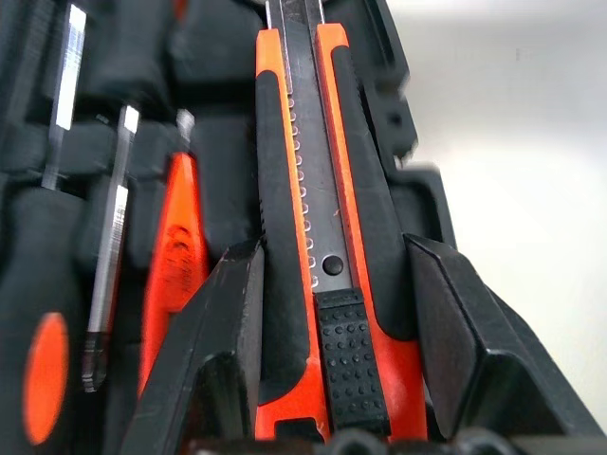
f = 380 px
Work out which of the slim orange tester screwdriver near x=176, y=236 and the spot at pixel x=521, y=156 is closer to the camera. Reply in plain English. Between the slim orange tester screwdriver near x=176, y=236 and the spot at pixel x=521, y=156, the lens is nearest to the slim orange tester screwdriver near x=176, y=236.
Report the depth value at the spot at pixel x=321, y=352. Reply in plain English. In camera coordinates, the spot at pixel x=321, y=352 has a depth of 0.087 m.
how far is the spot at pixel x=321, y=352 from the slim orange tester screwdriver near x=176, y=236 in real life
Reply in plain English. Going straight from the slim orange tester screwdriver near x=176, y=236 to the spot at pixel x=321, y=352 covers 0.045 m.
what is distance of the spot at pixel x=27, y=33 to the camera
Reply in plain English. Relative to the camera, the spot at pixel x=27, y=33 sits at a depth of 0.109 m.
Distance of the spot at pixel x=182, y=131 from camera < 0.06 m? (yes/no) no
